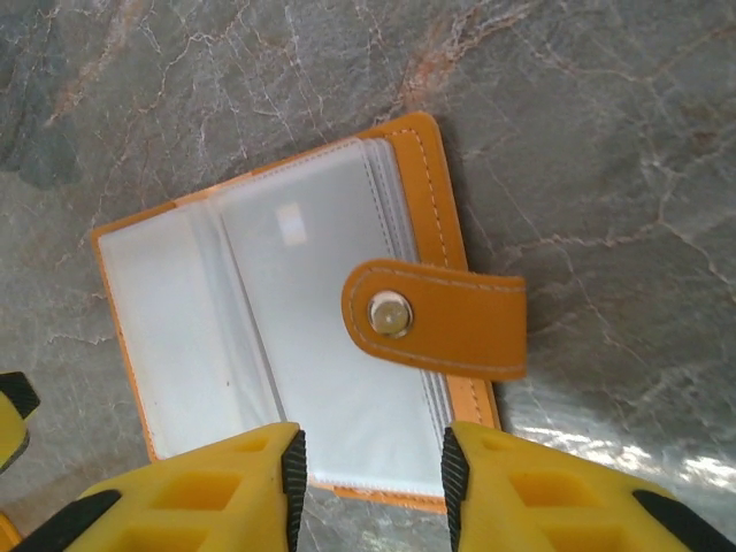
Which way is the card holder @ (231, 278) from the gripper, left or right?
Left
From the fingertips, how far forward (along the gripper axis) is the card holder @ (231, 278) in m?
Around 0.057 metres
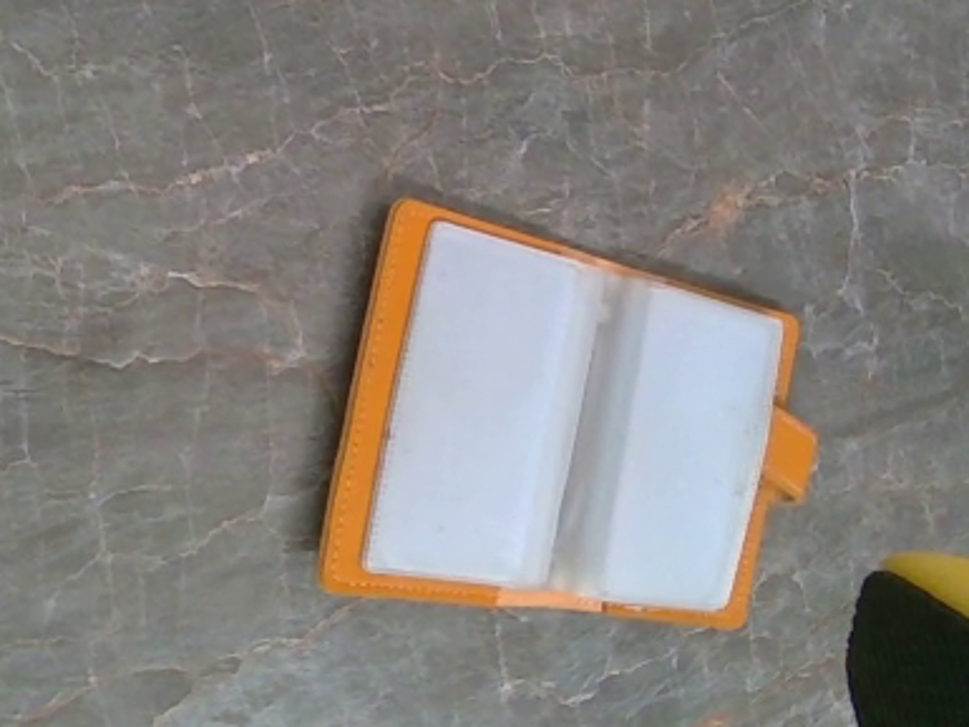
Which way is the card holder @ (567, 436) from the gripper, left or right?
Right
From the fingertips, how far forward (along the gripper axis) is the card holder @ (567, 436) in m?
Around 0.165 metres
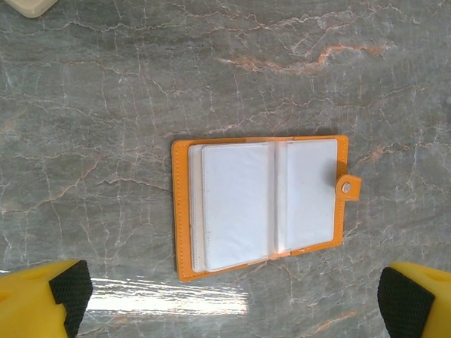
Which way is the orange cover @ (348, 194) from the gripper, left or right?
Right
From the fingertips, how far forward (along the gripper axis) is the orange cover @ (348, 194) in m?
Around 0.152 metres
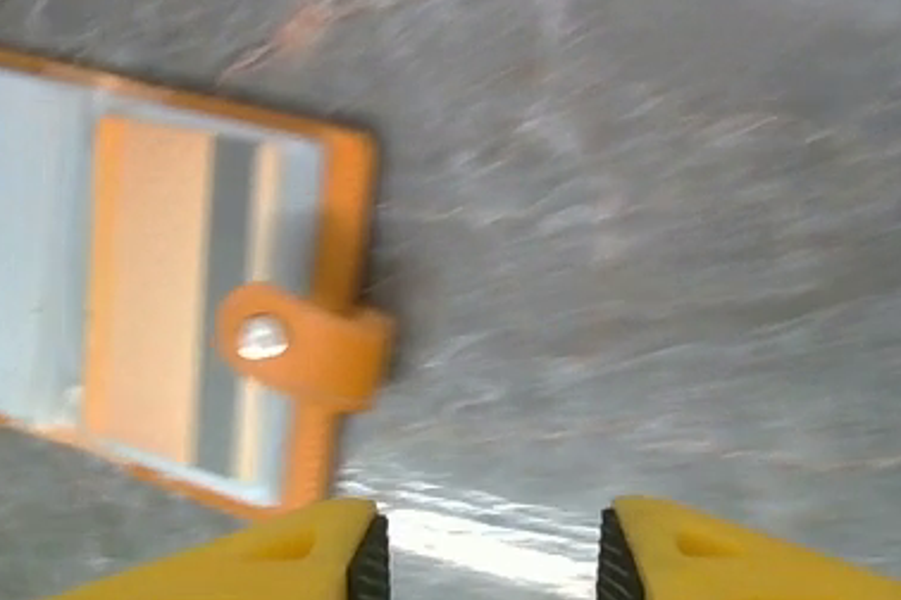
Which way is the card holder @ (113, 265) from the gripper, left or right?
Left
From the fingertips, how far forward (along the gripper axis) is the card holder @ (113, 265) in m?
Around 0.137 metres
